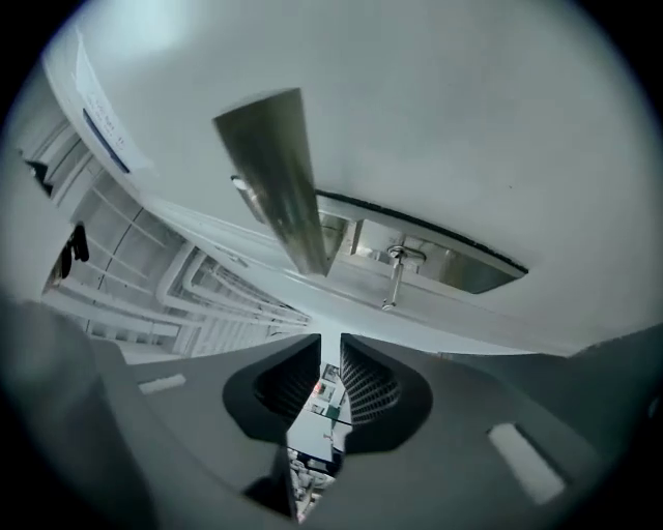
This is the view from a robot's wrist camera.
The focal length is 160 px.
Input: Could you estimate how far the point at (394, 222) is from the camera in mm?
Output: 134
Input: Depth of the point at (243, 245) from the viewer in mm?
Output: 365
Input: Need the farther of the point at (463, 215) and the point at (456, 251) from the camera.
Output: point at (456, 251)
